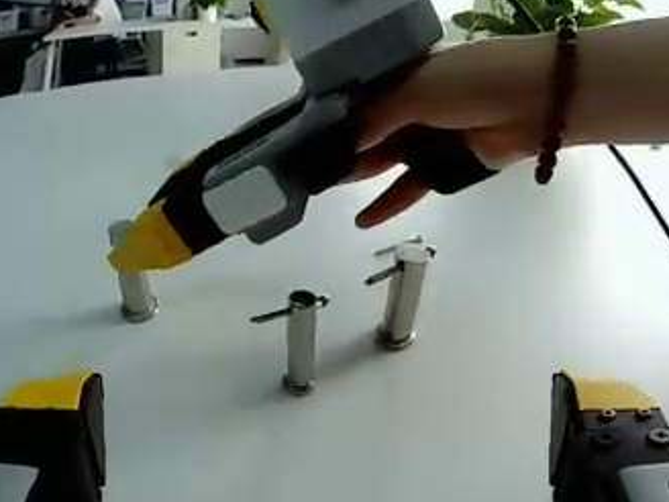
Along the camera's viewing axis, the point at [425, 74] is 15.9cm out.
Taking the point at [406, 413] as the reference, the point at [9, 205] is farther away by 12.8cm.
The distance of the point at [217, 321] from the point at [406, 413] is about 13.0cm.
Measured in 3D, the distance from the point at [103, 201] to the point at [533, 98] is 38.7cm.
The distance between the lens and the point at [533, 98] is 14.4cm.
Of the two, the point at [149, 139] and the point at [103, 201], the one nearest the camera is the point at [103, 201].
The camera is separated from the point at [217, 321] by 26.9cm.
